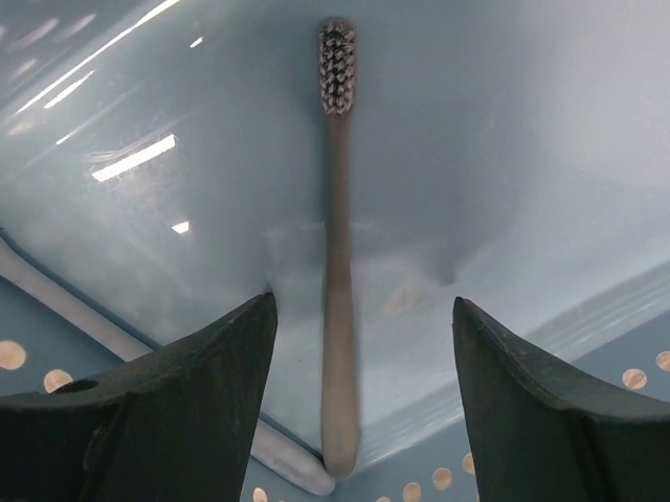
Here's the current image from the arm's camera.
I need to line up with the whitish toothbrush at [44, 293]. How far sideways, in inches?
Something like 3.5 in left.
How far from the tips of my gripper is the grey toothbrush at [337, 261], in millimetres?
Distance is 18 mm.
